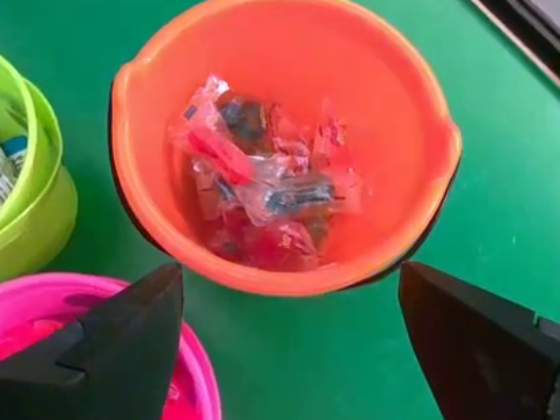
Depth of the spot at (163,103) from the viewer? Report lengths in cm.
The camera is separated from the spot at (163,103) by 24.4 centimeters.
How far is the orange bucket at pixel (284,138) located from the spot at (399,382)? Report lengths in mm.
Taking depth into account, the orange bucket at pixel (284,138) and the spot at (399,382) are 189 millimeters apart.
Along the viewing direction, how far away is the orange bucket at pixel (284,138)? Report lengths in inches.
The orange bucket at pixel (284,138) appears at a camera distance of 11.7 inches.
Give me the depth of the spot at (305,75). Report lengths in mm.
The spot at (305,75) sits 283 millimeters from the camera.
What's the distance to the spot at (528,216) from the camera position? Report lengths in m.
The spot at (528,216) lies at roughly 0.362 meters from the camera.
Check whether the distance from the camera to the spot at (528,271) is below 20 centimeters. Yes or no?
no
